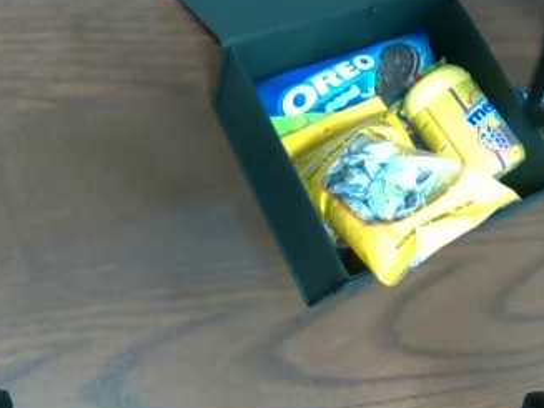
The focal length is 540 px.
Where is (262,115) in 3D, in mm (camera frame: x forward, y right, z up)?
(363, -7, 58)

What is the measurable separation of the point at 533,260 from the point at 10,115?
43.3cm

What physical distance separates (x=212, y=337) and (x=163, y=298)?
4.4cm

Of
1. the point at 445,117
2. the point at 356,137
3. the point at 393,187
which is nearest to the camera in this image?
the point at 393,187

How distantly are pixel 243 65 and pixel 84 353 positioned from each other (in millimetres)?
236

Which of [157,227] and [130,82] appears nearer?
[157,227]

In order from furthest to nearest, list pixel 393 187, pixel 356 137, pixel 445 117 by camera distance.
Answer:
1. pixel 445 117
2. pixel 356 137
3. pixel 393 187

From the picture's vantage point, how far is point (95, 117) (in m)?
0.416

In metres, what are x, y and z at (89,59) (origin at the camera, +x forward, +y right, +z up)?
(0.432, -0.146, 0.115)

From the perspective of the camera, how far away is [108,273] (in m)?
0.377

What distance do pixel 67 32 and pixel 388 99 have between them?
264 millimetres

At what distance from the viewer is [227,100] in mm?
406

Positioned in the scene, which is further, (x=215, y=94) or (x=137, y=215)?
(x=215, y=94)

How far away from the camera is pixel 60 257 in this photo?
37.4cm

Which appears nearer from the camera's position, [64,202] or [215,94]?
[64,202]

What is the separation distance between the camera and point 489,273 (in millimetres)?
441

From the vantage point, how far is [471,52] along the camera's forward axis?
0.428 m

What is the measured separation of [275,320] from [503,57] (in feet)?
1.118

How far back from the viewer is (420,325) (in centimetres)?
41.3

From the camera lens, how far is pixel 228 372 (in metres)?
0.371

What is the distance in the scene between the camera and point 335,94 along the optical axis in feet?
1.440

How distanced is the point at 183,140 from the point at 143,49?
0.288ft

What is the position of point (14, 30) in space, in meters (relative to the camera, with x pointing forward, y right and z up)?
(0.426, -0.204, 0.136)
